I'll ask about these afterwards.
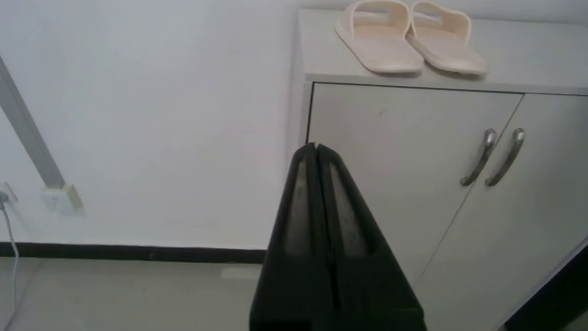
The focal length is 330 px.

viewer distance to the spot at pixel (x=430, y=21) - 41 cm
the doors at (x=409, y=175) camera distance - 43 cm
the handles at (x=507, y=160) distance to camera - 39 cm
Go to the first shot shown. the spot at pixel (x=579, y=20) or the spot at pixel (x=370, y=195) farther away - The spot at pixel (x=579, y=20)
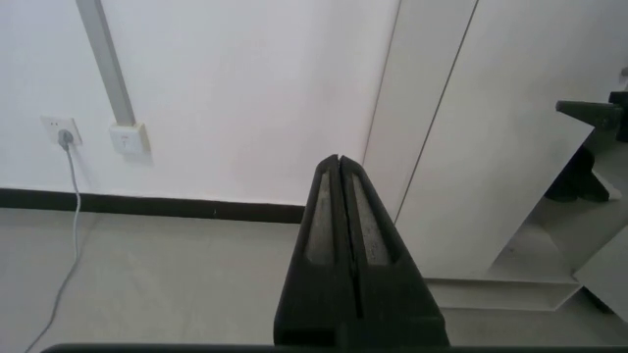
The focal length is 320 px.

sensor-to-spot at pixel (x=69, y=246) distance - 70 cm
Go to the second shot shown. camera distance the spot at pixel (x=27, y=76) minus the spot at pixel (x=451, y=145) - 13 cm
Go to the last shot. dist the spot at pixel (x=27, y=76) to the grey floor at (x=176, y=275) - 47 cm
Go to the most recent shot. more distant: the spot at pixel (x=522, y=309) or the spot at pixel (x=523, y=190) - The spot at pixel (x=522, y=309)
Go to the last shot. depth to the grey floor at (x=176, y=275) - 69 cm
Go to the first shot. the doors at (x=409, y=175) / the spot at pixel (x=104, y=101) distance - 55 cm
